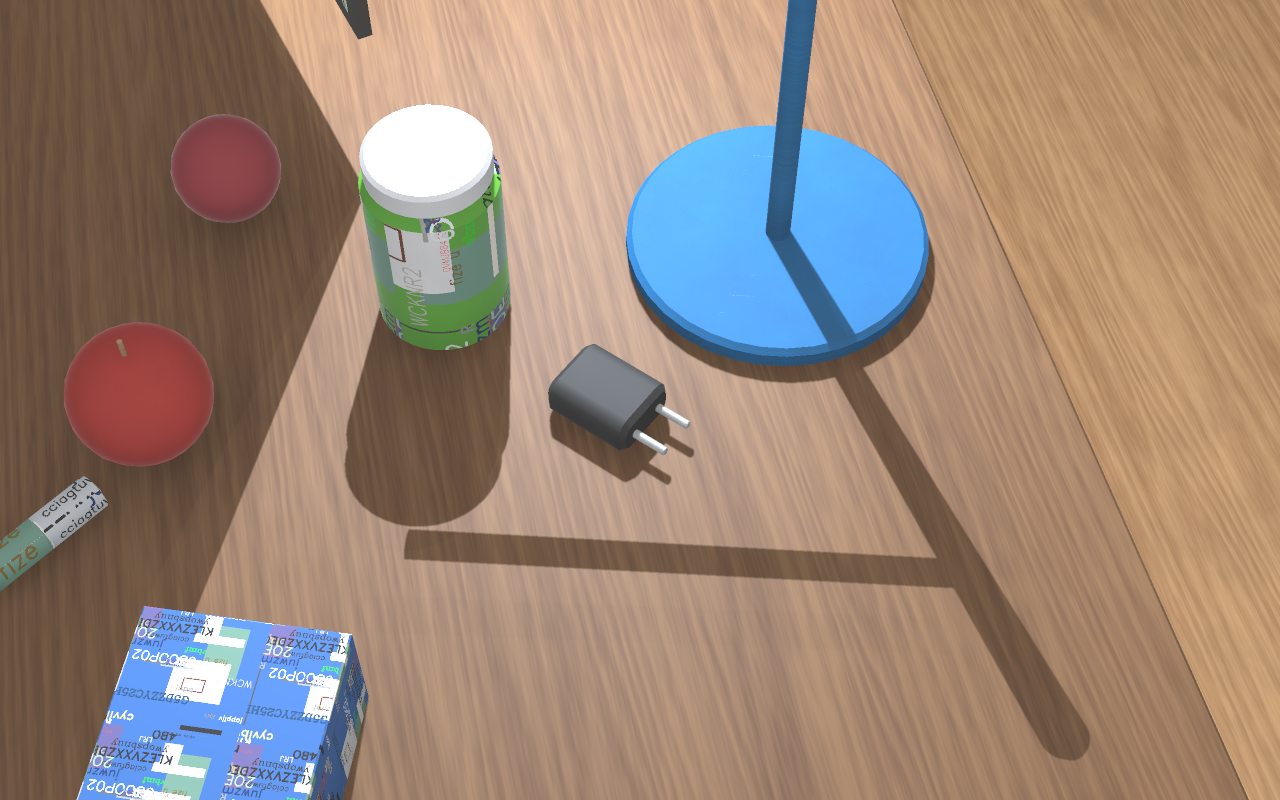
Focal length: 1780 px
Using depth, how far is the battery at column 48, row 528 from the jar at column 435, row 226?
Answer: approximately 0.227 meters
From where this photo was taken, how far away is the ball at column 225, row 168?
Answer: approximately 0.909 meters
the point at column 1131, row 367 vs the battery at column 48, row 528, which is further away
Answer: the point at column 1131, row 367
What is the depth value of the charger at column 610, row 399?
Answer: approximately 0.861 meters
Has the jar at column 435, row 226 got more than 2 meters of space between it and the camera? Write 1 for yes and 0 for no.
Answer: 0
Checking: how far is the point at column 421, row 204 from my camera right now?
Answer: approximately 0.811 meters
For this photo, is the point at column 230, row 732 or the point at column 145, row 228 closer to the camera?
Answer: the point at column 230, row 732
